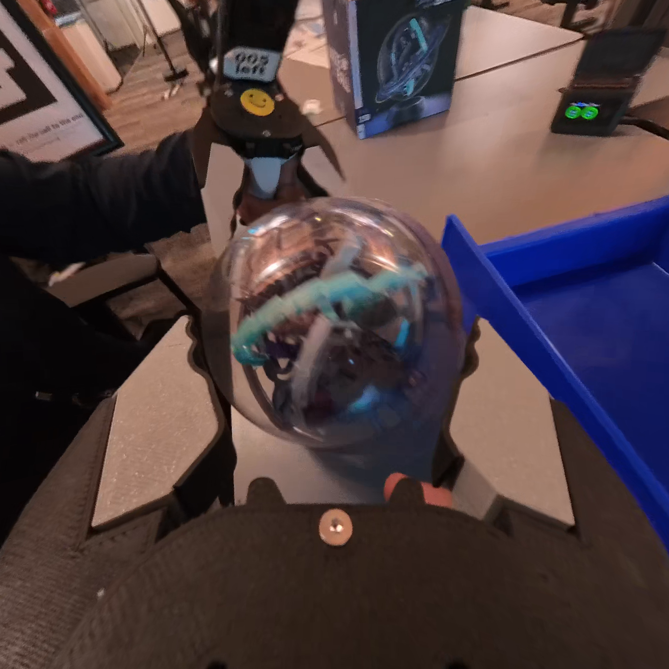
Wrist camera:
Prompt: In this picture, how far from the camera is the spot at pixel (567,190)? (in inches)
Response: 13.2 inches.

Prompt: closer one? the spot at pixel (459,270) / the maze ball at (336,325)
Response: The maze ball at (336,325).

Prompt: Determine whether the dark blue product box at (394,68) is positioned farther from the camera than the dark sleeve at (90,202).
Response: Yes.

